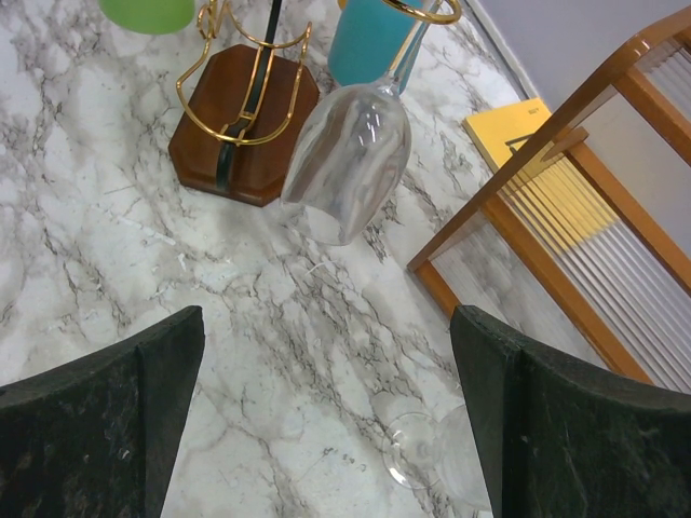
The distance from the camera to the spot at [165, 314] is 39.6 cm.
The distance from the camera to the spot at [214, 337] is 39.9 cm.
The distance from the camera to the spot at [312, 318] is 42.9 cm.
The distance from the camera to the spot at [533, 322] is 49.1 cm.
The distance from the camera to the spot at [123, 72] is 48.5 cm.
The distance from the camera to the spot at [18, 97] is 44.2 cm.
